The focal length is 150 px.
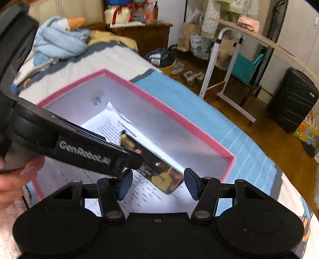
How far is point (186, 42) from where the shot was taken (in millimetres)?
1314

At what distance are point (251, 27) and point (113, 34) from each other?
84.4 centimetres

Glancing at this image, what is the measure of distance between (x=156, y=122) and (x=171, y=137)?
37 mm

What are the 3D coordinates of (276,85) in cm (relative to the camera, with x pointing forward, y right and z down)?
(101.2, 114.0, -50.0)

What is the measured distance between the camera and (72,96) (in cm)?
25.1

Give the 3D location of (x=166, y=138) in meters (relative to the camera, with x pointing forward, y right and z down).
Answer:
(0.257, 0.015, 0.000)

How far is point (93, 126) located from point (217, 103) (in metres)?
1.05

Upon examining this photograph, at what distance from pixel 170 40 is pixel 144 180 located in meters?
1.66

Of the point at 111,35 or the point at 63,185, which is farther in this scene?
the point at 111,35

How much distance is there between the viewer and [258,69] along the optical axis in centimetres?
103.9

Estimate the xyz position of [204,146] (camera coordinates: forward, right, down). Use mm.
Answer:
(203, 66, 12)

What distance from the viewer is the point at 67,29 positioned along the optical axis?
51.7 centimetres

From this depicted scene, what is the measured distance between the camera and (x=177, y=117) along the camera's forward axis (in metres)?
0.21

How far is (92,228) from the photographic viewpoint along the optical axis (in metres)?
0.04

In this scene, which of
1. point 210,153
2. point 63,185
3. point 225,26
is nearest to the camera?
point 210,153

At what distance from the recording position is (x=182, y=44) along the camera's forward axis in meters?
1.37

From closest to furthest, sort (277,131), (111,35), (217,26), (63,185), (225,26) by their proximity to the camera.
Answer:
(63,185) < (225,26) < (111,35) < (217,26) < (277,131)

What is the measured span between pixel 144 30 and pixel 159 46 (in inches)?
8.45

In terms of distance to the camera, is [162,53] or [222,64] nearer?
[162,53]

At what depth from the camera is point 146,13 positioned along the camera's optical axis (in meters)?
0.80

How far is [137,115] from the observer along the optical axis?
0.28 meters

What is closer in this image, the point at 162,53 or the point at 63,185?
the point at 63,185

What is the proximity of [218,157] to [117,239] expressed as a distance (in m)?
0.18
